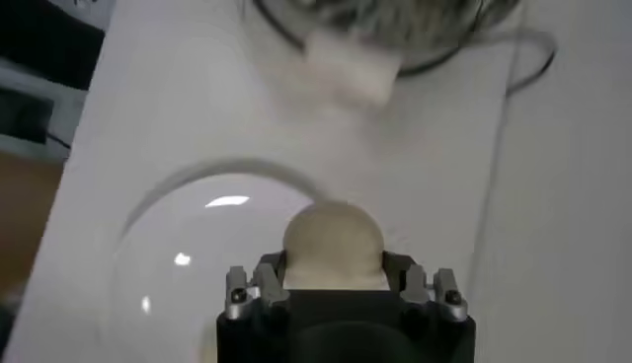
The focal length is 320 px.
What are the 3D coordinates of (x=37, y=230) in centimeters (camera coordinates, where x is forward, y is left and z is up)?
(105.4, 93.0, -15.6)

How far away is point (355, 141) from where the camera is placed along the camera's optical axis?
1.535 feet

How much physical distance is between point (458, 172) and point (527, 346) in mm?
295

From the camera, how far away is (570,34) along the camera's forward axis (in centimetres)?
54.1

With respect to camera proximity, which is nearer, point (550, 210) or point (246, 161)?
point (246, 161)

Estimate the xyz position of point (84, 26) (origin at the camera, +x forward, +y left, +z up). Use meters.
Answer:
(0.825, 0.606, 0.404)

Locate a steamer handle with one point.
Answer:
(351,66)

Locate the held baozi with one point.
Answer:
(332, 245)

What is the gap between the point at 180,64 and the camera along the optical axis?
425 mm

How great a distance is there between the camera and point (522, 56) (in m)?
0.522

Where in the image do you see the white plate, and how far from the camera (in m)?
[188, 266], 0.417 m

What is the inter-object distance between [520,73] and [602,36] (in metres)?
0.182

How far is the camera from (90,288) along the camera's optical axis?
0.401 m

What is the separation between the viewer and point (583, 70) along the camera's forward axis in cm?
54.2

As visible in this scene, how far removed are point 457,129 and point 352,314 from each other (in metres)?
0.428

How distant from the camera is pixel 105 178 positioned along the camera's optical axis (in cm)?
40.6

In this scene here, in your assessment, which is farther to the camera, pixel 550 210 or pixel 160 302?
pixel 550 210

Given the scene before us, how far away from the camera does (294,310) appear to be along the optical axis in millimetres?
148

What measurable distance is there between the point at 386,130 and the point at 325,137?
9.3 cm

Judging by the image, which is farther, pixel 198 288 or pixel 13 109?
pixel 13 109
